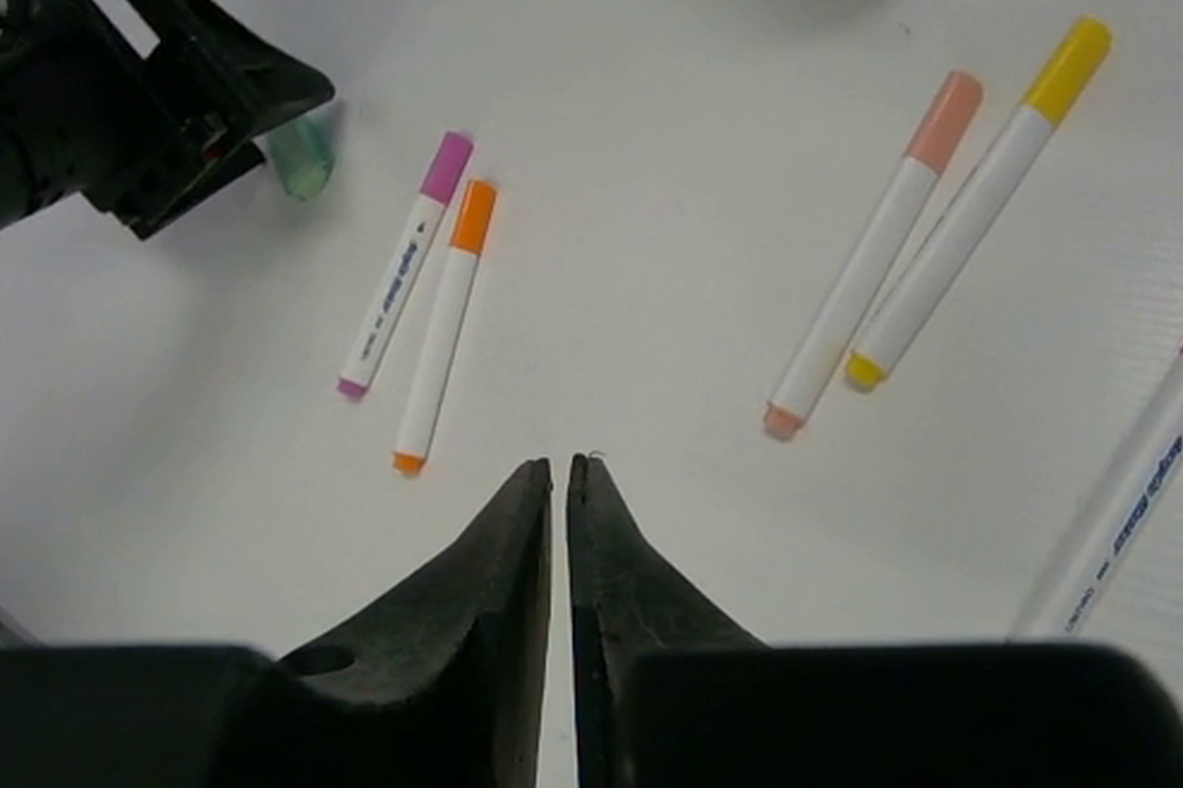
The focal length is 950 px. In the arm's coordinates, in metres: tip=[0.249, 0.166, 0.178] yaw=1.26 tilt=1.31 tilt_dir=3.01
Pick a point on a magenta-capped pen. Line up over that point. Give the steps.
Magenta-capped pen: pixel (1165, 449)
Spot straight below the gripper: (879, 588)
Offset right in the image ~ 0.077 m
Offset up in the image ~ 0.026 m
Image right, in the arm's axes = (cos(yaw), sin(yaw)) = (cos(1.26), sin(1.26)) = (0.306, 0.952)
Image up, in the arm's axes = (-sin(yaw), cos(yaw)) = (-0.952, 0.306)
Move = offset right * image right + offset up * image up = 0.077 * (0.306, 0.952) + 0.026 * (-0.952, 0.306) = (-0.001, 0.081) m
Target = tip + move = (0.249, 0.166) + (-0.001, 0.081) = (0.248, 0.247) m
Distance to move = sqrt((-0.001)**2 + 0.081**2) = 0.081 m
Already lined up (within 0.02 m)? 0.081 >= 0.02, so no
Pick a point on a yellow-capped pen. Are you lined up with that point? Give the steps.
Yellow-capped pen: pixel (978, 199)
Spot straight below the gripper: (879, 588)
Offset right in the image ~ 0.046 m
Offset up in the image ~ 0.104 m
Image right, in the arm's axes = (cos(yaw), sin(yaw)) = (cos(1.26), sin(1.26)) = (0.306, 0.952)
Image up, in the arm's axes = (-sin(yaw), cos(yaw)) = (-0.952, 0.306)
Move = offset right * image right + offset up * image up = 0.046 * (0.306, 0.952) + 0.104 * (-0.952, 0.306) = (-0.085, 0.076) m
Target = tip + move = (0.249, 0.166) + (-0.085, 0.076) = (0.164, 0.242) m
Distance to move = sqrt((-0.085)**2 + 0.076**2) = 0.114 m
Lined up (within 0.02 m)? 0.114 >= 0.02, so no
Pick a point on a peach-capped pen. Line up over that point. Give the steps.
Peach-capped pen: pixel (875, 255)
Spot straight below the gripper: (879, 588)
Offset right in the image ~ 0.014 m
Offset up in the image ~ 0.096 m
Image right, in the arm's axes = (cos(yaw), sin(yaw)) = (cos(1.26), sin(1.26)) = (0.306, 0.952)
Image up, in the arm's axes = (-sin(yaw), cos(yaw)) = (-0.952, 0.306)
Move = offset right * image right + offset up * image up = 0.014 * (0.306, 0.952) + 0.096 * (-0.952, 0.306) = (-0.087, 0.043) m
Target = tip + move = (0.249, 0.166) + (-0.087, 0.043) = (0.162, 0.209) m
Distance to move = sqrt((-0.087)**2 + 0.043**2) = 0.097 m
Already lined up (within 0.02 m)? 0.097 >= 0.02, so no
